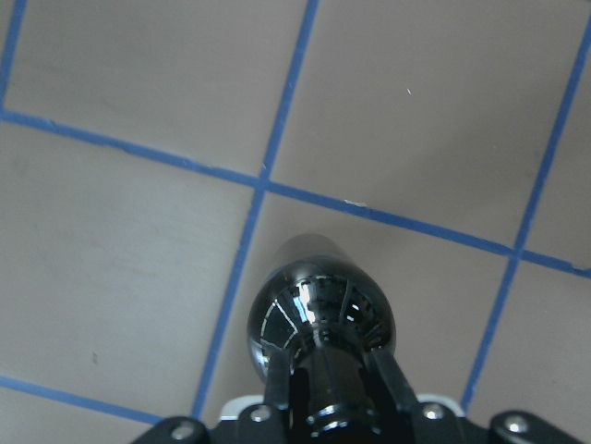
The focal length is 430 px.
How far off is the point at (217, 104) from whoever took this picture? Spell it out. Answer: Thirty-eight centimetres
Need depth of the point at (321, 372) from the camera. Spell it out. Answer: Fourteen centimetres
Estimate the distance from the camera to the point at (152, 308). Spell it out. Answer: Thirty-nine centimetres
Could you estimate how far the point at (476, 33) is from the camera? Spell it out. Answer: Thirty-eight centimetres
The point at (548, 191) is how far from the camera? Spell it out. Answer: Thirty-nine centimetres
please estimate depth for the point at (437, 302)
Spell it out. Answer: Forty centimetres
